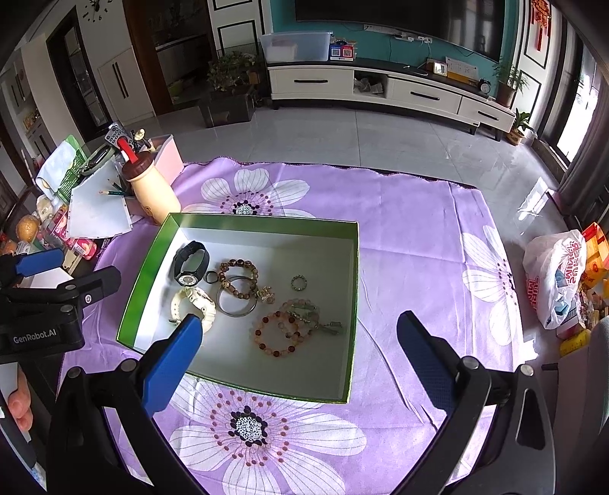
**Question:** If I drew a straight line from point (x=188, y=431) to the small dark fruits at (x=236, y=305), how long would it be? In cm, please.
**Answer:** not in frame

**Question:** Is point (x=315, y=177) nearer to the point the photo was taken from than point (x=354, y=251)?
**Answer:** no

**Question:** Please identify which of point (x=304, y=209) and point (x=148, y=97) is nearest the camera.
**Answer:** point (x=304, y=209)

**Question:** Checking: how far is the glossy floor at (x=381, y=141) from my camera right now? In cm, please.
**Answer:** 129.5 cm

